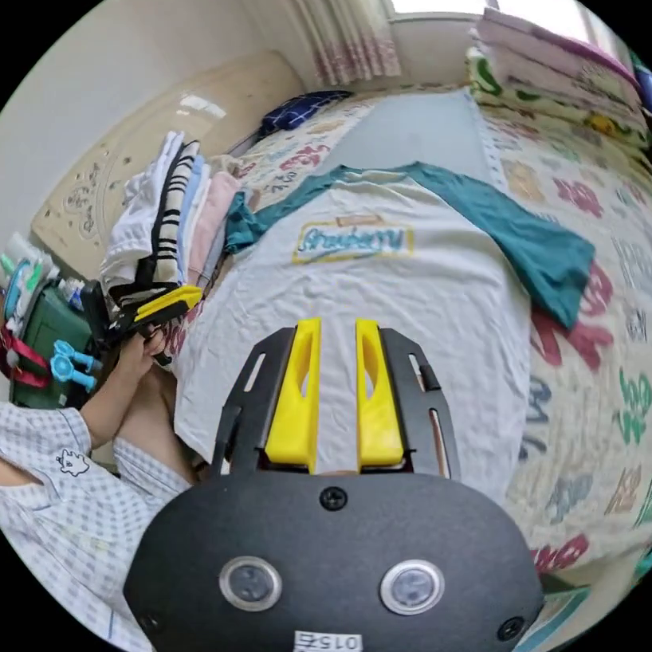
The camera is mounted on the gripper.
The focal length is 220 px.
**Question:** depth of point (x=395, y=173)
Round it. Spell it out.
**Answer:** nineteen inches

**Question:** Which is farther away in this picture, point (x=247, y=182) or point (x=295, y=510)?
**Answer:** point (x=247, y=182)

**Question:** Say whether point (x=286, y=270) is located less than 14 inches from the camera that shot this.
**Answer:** no

